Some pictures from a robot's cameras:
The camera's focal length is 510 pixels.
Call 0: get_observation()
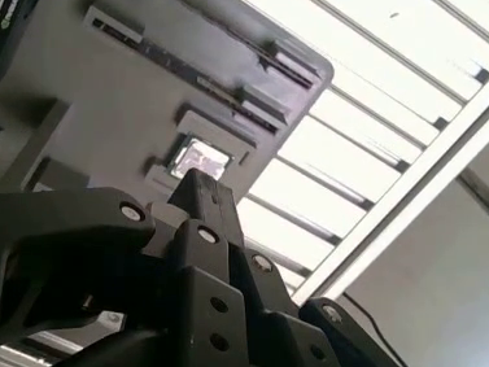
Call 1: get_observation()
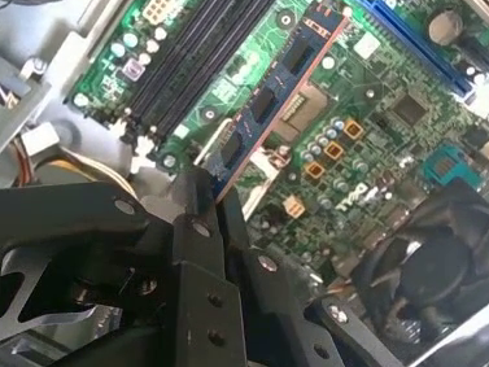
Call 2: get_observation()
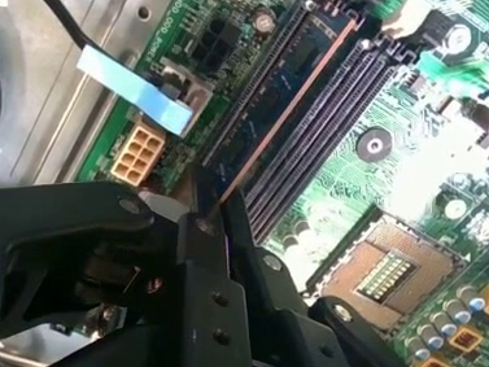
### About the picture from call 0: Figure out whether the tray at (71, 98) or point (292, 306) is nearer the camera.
point (292, 306)

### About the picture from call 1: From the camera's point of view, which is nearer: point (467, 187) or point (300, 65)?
point (300, 65)

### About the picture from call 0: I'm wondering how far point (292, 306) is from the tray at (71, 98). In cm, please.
27.6 cm

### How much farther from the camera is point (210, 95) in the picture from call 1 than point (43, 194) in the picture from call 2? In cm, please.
24.6 cm

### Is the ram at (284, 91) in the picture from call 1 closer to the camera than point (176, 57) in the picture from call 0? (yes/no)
yes

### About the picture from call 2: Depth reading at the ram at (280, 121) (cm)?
16.6 cm

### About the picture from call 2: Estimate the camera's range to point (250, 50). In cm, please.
15.8 cm

